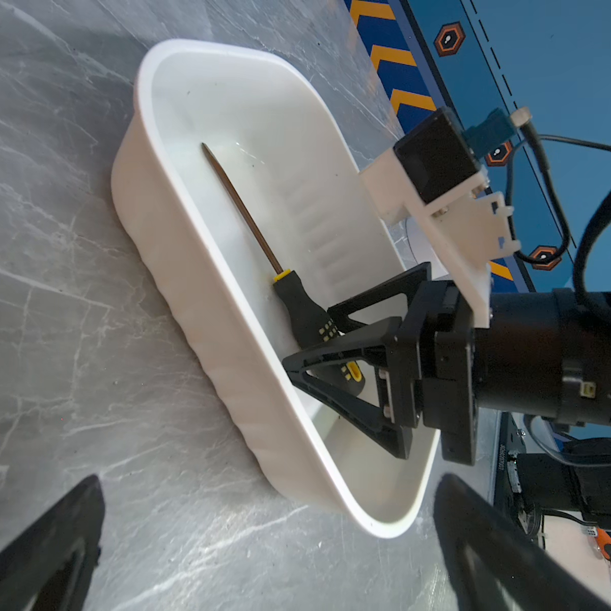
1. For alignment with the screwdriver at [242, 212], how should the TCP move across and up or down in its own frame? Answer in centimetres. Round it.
It's 2 cm left and 3 cm up.
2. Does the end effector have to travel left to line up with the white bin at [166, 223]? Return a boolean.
True
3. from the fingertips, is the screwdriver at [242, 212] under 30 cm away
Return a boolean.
True
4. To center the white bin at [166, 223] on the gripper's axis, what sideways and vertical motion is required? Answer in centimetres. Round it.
It's 5 cm left and 5 cm up in the gripper's frame.
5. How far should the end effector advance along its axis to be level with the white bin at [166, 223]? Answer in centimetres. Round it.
Close to 8 cm.
